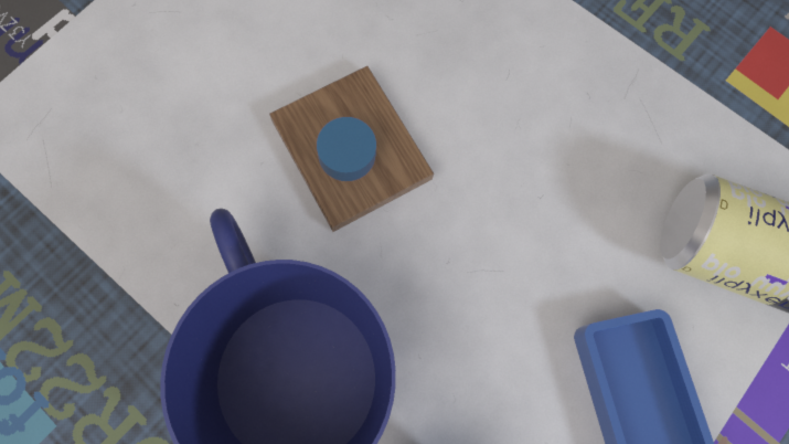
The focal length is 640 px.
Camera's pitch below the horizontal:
75°
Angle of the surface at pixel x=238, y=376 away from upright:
90°
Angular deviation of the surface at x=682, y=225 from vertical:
0°
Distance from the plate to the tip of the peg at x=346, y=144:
15 mm
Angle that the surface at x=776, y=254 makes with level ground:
25°
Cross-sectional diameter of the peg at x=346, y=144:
32 mm
